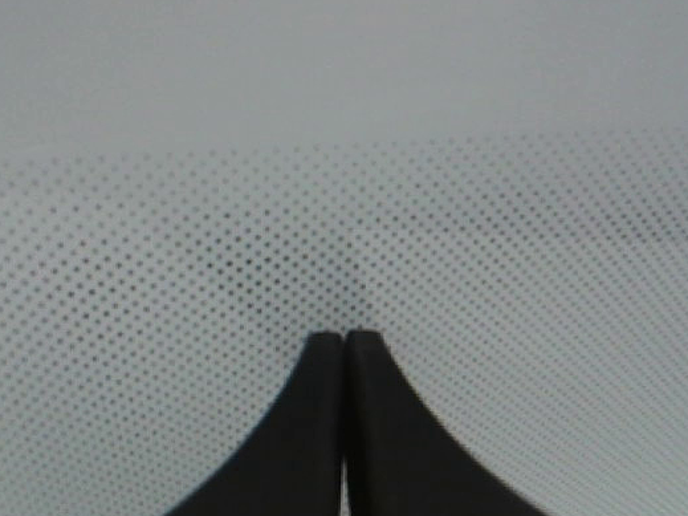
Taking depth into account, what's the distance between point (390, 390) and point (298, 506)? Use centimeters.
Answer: approx 3.0 cm
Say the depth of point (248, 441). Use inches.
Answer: That's 3.3 in.
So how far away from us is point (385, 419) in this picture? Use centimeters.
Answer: Estimated at 8.8 cm.
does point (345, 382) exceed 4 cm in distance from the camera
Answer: yep
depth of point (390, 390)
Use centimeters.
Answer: About 9.6 cm from the camera.
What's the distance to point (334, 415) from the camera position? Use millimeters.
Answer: Estimated at 91 mm.
